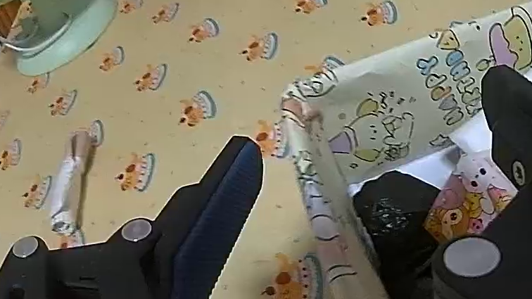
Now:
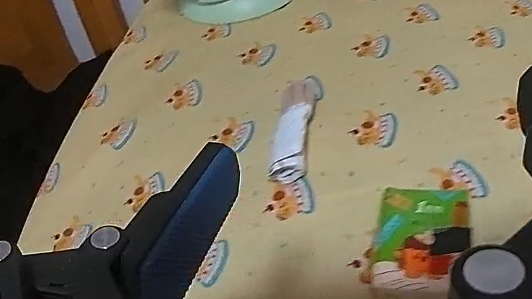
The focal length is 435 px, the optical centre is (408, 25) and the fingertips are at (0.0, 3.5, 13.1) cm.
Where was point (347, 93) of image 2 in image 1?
[121, 134]
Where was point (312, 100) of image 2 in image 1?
[89, 148]
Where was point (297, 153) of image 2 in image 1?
[63, 208]
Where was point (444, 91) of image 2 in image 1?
[201, 121]
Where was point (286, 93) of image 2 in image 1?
[71, 143]
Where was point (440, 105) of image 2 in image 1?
[194, 139]
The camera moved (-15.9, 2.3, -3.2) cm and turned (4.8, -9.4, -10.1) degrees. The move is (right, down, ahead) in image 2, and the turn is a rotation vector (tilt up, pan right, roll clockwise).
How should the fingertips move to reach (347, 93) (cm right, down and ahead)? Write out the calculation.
Same point in image 1: (121, 134)
Lens distortion: too large to triangulate
Depth by eye ≈ 37.1 cm
Right of the camera = (x − centre x) × depth ÷ focal length = (347 − 408) × 37.1 ÷ 435 = -5.2 cm
Down from the camera = (y − centre y) × depth ÷ focal length = (93 − 25) × 37.1 ÷ 435 = 5.8 cm
From the fingertips = (right, down, depth) − fingertips = (-5.2, 5.8, 37.1) − (0.0, 3.5, 13.1) = (-5.2, 2.3, 24.0) cm
Would the fingertips close on that exact spot? no
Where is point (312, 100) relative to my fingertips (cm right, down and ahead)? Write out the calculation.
Same point in image 1: (89, 148)
Lens distortion: too large to triangulate
Depth by eye ≈ 33.4 cm
Right of the camera ≈ -7.5 cm
Down from the camera ≈ 5.9 cm
From the fingertips = (right, down, depth) − fingertips = (-7.5, 5.9, 33.4) − (0.0, 3.5, 13.1) = (-7.5, 2.4, 20.3) cm
Would the fingertips close on that exact spot? no
